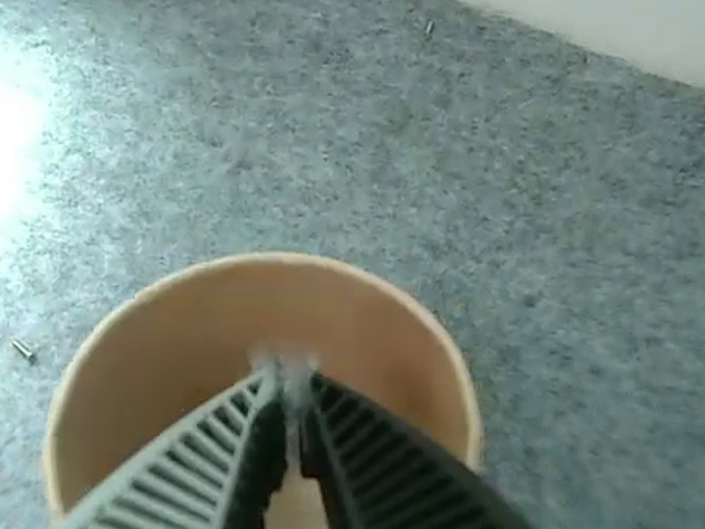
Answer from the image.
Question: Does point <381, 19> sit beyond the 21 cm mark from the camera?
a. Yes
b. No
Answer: a

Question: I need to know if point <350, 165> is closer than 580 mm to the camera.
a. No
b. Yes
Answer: b

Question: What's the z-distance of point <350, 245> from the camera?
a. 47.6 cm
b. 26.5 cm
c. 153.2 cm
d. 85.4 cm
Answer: b

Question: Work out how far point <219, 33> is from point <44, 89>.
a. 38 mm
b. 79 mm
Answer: b

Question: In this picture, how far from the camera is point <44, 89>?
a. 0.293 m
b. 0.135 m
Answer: a

